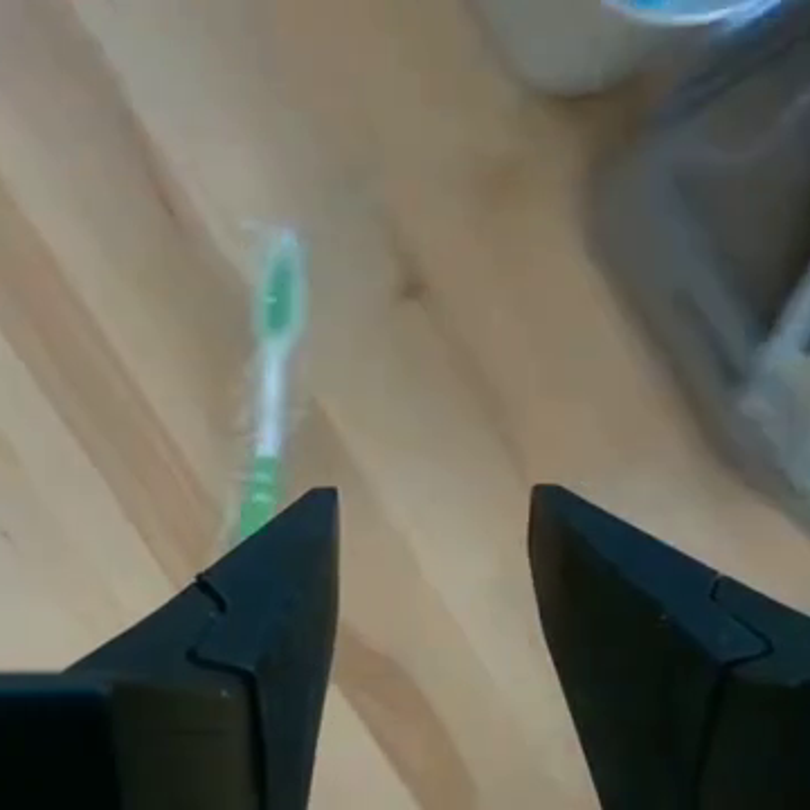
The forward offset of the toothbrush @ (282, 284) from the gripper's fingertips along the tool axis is twelve centimetres.
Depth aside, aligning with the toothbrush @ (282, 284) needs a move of four centimetres to the left and one centimetre up.
